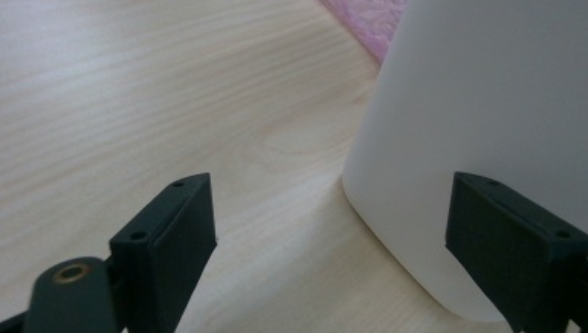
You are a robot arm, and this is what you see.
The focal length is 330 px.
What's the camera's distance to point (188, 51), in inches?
8.8 inches.
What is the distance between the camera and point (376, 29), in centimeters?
26.9 centimeters.
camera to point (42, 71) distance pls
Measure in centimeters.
19.7 centimeters.
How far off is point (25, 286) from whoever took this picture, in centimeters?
13.7 centimeters.
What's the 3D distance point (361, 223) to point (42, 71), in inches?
8.0 inches.
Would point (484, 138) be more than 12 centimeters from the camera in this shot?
No.
